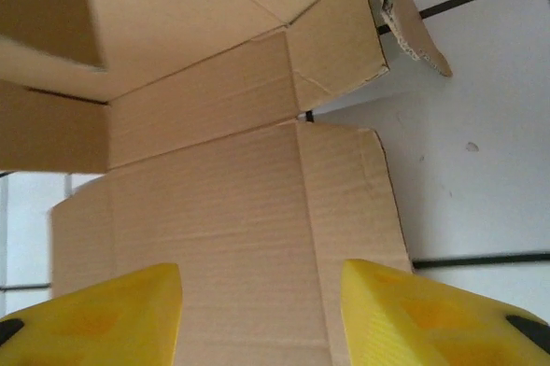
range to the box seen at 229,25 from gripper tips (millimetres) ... 129
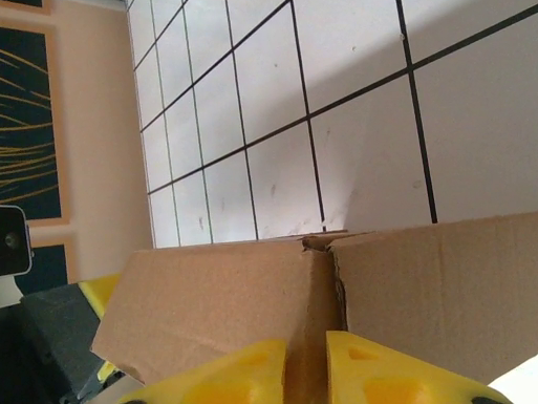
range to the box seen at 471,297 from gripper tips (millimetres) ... 66
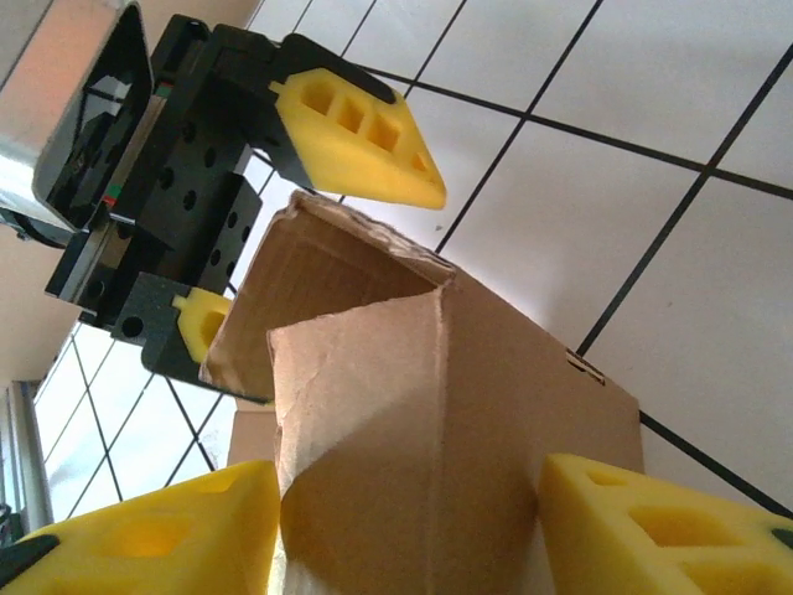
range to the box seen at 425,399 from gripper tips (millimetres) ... 25
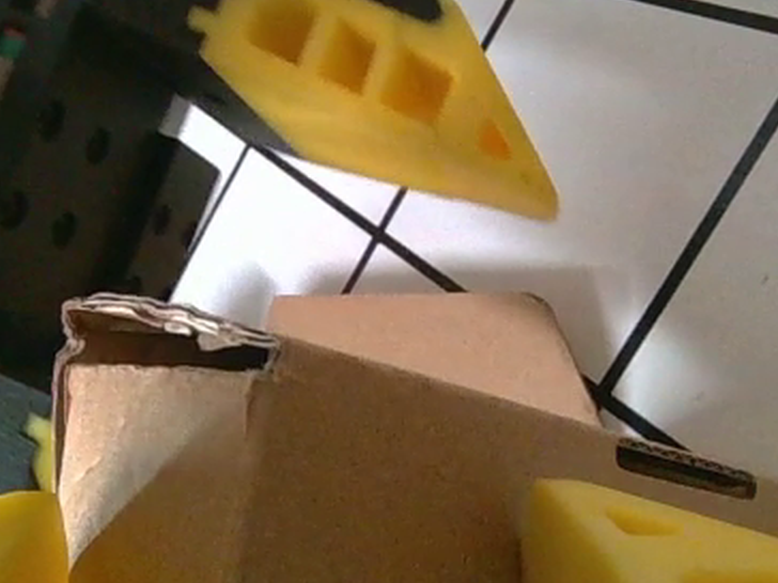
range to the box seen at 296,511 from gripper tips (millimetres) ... 14
